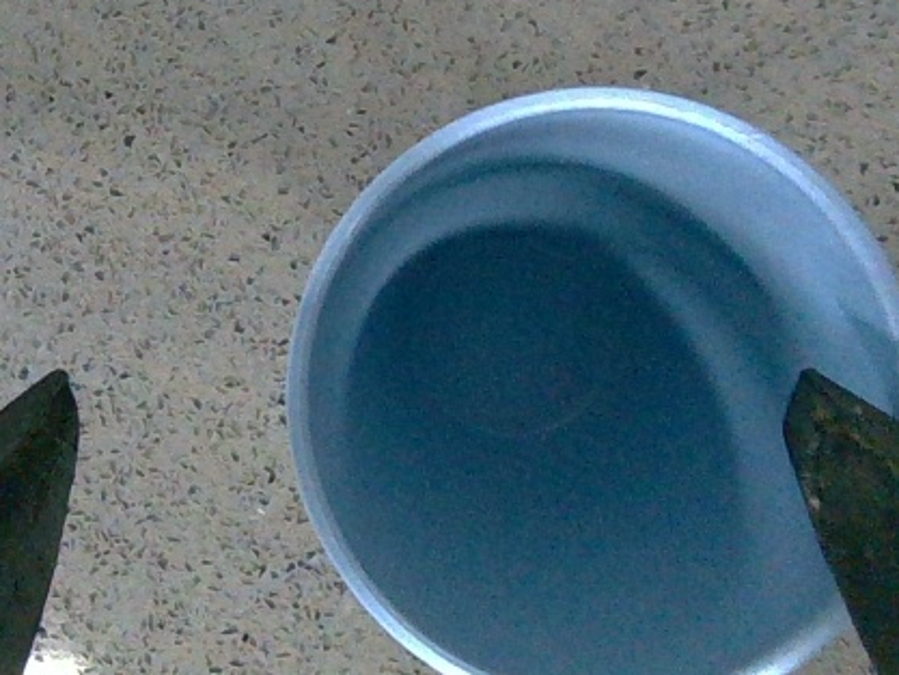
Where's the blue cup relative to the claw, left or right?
The blue cup lies to the gripper's right.
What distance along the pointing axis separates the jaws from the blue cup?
The fingertips would draw level with the blue cup after a forward move of 94 mm.
